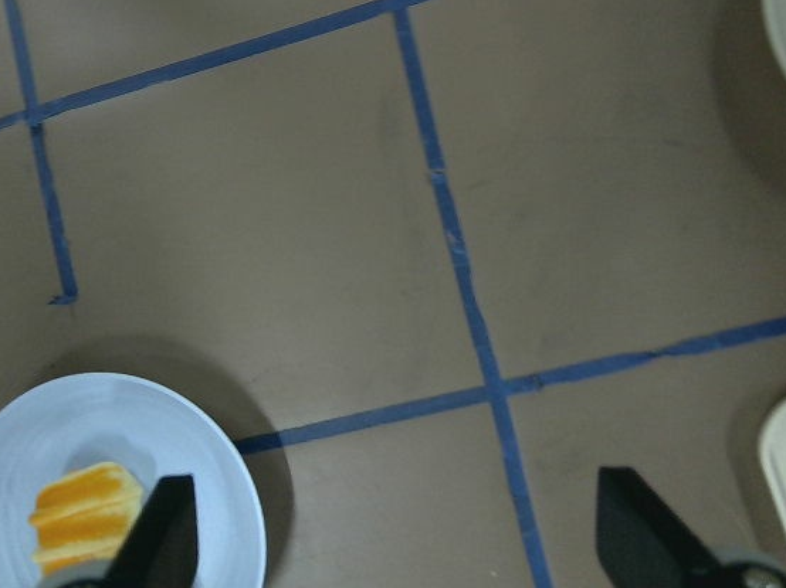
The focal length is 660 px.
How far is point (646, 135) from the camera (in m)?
0.374
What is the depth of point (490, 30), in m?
0.388
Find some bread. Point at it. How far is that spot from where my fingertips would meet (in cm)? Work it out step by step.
Where the fingertips would meet: at (391, 485), depth ≈ 16.0 cm
Bread: at (87, 510), depth ≈ 37.8 cm
Forward = object depth - fingertip depth = 37.8 - 16.0 = 21.8 cm
Right of the fingertips ≈ -15.9 cm
Down from the fingertips ≈ 9.3 cm
Distance = √(forward² + right² + down²) = √(21.8² + (-15.9)² + 9.3²) = 28.5 cm
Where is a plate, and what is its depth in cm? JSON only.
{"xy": [87, 418], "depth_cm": 41.5}
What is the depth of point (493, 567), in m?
0.383
